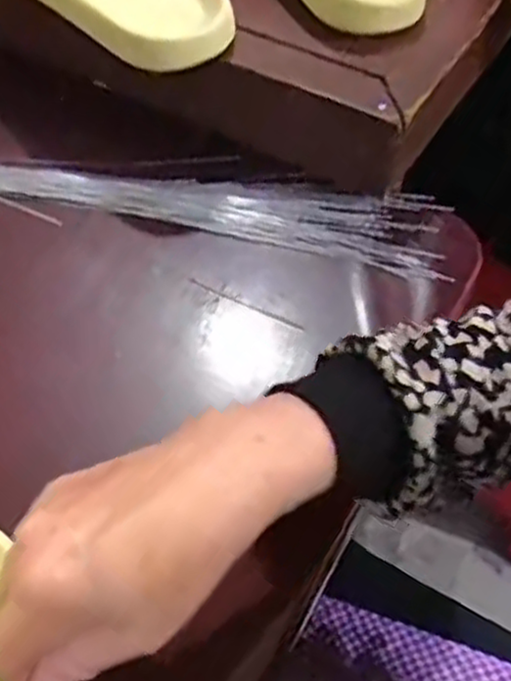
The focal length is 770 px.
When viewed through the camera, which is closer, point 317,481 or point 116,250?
point 317,481

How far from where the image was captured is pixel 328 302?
0.497 m

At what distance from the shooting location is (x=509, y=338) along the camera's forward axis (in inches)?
13.87

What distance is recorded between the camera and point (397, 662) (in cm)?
58.9

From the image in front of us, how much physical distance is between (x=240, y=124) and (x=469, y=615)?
0.447m

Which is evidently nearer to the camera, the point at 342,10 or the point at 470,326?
the point at 470,326

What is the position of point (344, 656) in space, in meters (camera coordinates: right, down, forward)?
(0.070, 0.249, 0.604)

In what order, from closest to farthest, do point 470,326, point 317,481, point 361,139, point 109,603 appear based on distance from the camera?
point 109,603 < point 317,481 < point 470,326 < point 361,139

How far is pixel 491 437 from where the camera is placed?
1.122ft

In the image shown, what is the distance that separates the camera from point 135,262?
0.518 meters

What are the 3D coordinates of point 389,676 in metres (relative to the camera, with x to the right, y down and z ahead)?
(0.101, 0.256, 0.583)

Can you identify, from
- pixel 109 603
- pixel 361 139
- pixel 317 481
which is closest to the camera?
pixel 109 603

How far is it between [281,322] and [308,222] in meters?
0.077

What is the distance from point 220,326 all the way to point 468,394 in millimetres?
208

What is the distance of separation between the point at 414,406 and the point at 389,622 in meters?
0.356

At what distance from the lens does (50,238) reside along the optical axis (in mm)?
528

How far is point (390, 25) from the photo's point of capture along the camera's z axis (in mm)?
520

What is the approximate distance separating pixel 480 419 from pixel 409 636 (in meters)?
0.327

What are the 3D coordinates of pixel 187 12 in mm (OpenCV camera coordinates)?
(-45, -215, 516)

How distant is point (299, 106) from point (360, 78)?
4.1cm

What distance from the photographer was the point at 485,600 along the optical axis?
1.053 m

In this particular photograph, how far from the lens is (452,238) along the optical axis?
0.531m

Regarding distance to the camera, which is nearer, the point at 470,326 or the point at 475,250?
the point at 470,326
